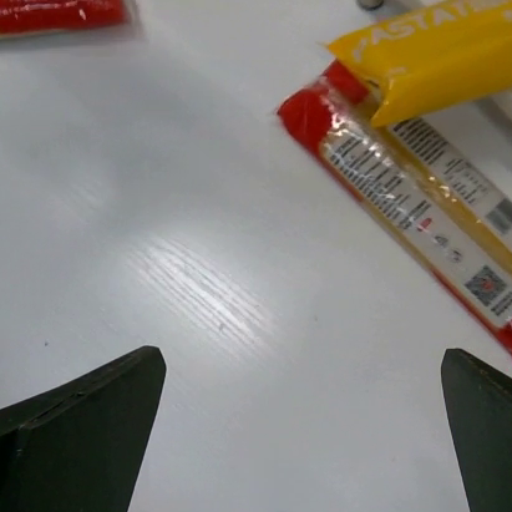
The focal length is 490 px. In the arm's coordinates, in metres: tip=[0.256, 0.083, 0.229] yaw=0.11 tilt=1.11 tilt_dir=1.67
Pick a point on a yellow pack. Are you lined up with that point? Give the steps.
Yellow pack: at (442, 55)
Spot straight below the gripper: (304, 391)
Offset right in the picture ≈ 0.085 m
Offset up in the picture ≈ 0.207 m
Picture right, in the arm's axes = (cos(yaw), sin(yaw)) = (cos(0.11), sin(0.11)) = (0.994, 0.110)
Picture up, in the arm's axes = (-sin(yaw), cos(yaw)) = (-0.110, 0.994)
Move = offset right × picture right + offset up × picture up = 0.085 × (0.994, 0.110) + 0.207 × (-0.110, 0.994) = (0.062, 0.215) m
New position = tip + move = (0.256, 0.083) + (0.062, 0.215) = (0.318, 0.298) m
Length of the move = √(0.062² + 0.215²) = 0.224 m
Lined up (within 0.02 m)? 0.224 ≥ 0.02, so no
